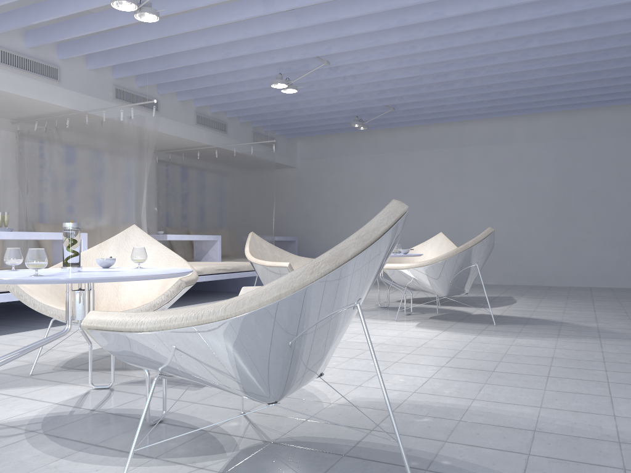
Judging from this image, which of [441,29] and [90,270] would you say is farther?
[441,29]

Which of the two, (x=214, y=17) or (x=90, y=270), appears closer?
(x=90, y=270)

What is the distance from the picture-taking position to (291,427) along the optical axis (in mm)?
1896

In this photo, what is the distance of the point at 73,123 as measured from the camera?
615cm

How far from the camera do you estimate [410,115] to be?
8.10 m

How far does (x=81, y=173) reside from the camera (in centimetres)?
545

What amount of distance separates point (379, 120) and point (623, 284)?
13.6ft

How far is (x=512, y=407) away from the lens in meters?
2.11

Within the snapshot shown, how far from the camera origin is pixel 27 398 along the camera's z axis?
226cm

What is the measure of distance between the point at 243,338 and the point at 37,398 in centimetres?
146

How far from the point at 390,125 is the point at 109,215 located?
15.8 feet

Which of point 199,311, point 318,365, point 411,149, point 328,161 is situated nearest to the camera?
point 199,311

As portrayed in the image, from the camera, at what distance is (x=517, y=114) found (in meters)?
7.78

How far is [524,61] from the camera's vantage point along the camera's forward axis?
577 cm

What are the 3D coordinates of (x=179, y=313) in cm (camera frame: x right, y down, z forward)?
(-31, 18, 126)

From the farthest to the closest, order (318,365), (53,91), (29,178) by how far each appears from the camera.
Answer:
(29,178) > (53,91) > (318,365)

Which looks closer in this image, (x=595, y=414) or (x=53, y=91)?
(x=595, y=414)

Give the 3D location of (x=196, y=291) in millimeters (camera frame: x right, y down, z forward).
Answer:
(-1614, 738, 7399)

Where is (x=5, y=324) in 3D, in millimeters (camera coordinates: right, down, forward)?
(-2471, 704, 4353)

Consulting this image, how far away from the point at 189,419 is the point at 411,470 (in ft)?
2.82

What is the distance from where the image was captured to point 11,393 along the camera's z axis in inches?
92.4

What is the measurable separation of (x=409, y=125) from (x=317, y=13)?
13.9 ft

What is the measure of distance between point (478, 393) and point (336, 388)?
1.98 ft
